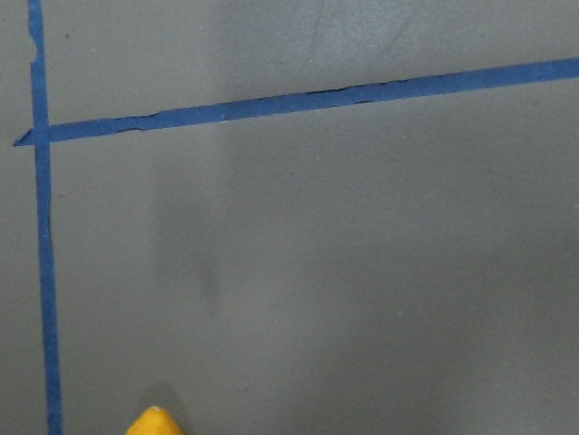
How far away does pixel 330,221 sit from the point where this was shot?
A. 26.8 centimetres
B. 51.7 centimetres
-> A
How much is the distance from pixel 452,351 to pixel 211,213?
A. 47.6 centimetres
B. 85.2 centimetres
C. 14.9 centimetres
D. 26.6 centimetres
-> C
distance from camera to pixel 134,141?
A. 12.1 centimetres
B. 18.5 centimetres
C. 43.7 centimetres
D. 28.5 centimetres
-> D
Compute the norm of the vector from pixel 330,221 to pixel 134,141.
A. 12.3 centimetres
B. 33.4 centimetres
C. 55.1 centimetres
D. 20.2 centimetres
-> A
